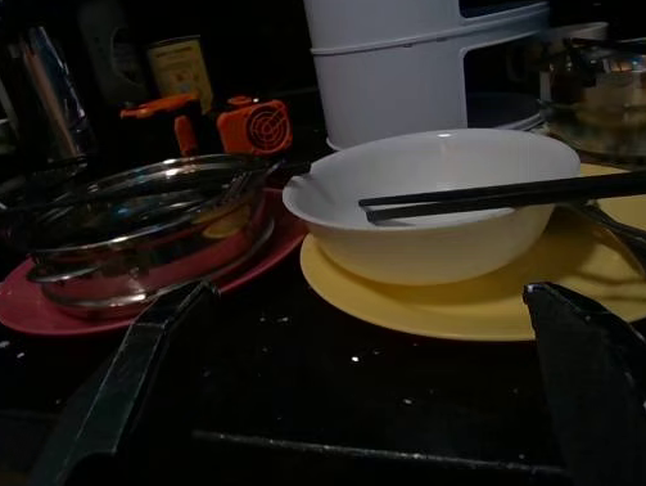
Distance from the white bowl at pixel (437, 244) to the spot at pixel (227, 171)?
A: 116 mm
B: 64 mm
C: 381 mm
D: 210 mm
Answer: D: 210 mm
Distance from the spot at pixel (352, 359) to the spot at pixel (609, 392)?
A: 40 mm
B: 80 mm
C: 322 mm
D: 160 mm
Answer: D: 160 mm
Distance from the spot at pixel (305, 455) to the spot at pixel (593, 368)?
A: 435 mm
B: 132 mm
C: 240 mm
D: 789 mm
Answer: B: 132 mm
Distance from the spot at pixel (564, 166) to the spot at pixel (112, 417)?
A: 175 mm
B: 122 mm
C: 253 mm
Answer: C: 253 mm
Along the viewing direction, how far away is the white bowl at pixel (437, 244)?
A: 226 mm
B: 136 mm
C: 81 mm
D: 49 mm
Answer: A: 226 mm
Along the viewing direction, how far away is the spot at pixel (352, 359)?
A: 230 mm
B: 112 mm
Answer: A: 230 mm
